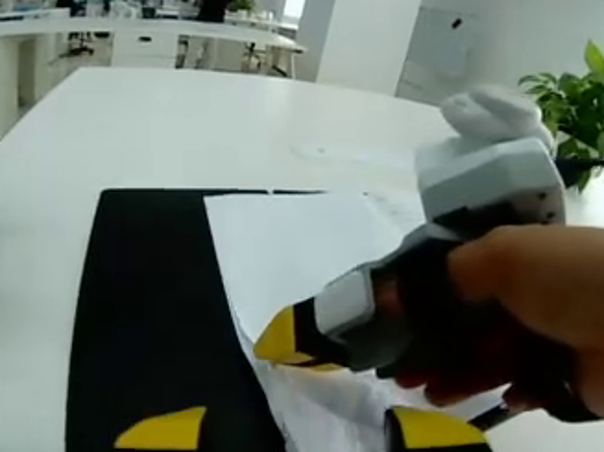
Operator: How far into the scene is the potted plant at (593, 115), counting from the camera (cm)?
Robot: 70.0 cm
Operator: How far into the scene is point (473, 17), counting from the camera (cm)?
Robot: 284.3 cm
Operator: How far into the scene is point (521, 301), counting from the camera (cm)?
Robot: 12.1 cm
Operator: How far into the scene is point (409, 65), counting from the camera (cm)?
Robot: 356.4 cm
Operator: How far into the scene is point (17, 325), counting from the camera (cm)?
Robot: 20.4 cm
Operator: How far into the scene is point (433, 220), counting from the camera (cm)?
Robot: 16.4 cm
